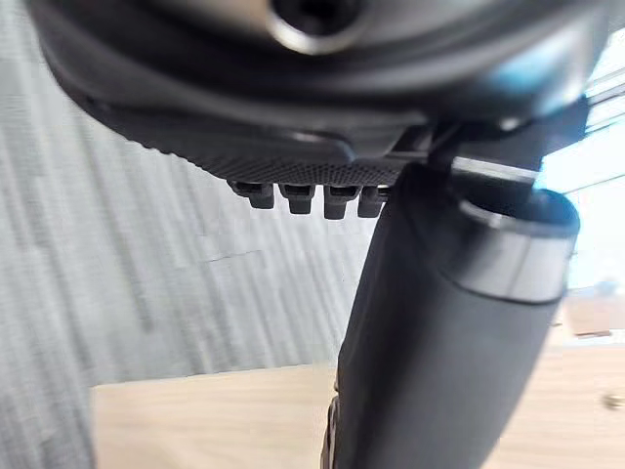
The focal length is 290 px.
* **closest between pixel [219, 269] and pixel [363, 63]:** pixel [363, 63]
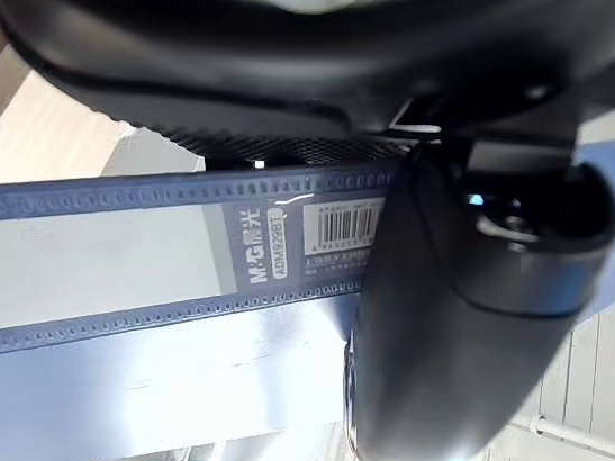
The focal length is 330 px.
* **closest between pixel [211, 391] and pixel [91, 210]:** pixel [91, 210]
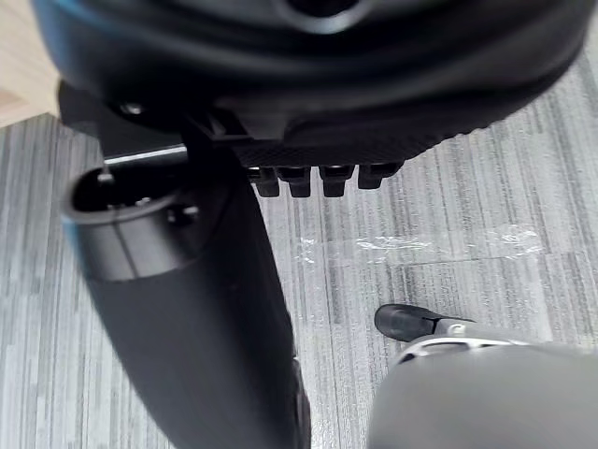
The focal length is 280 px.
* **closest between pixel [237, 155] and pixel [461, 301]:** pixel [237, 155]
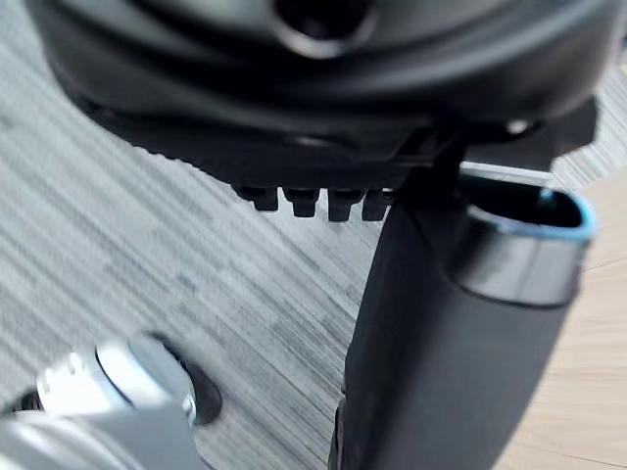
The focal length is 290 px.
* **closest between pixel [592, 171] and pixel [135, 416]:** pixel [135, 416]
